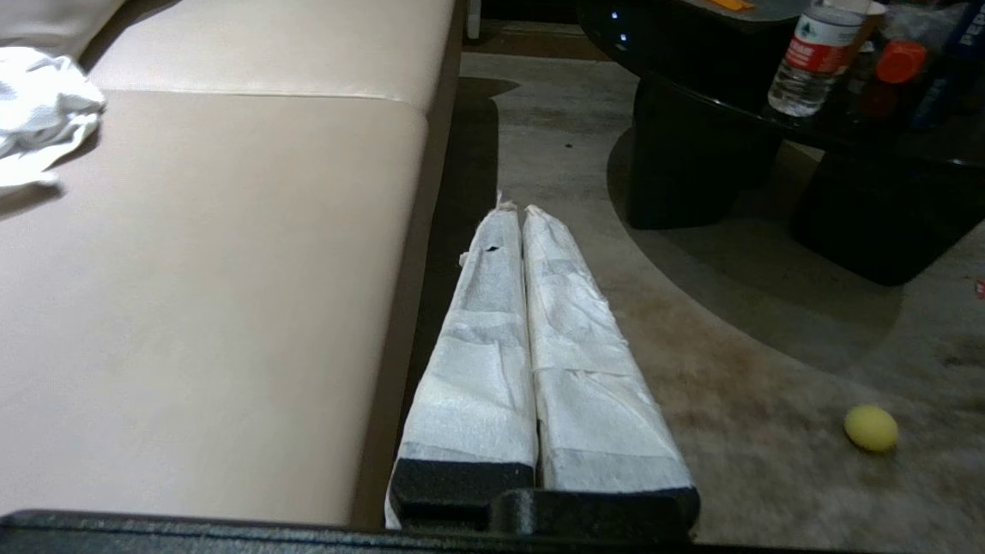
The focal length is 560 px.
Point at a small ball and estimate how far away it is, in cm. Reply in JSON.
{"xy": [871, 429], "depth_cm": 83.3}
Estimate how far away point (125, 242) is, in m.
0.49
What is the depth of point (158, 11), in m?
0.95
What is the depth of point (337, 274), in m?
0.48
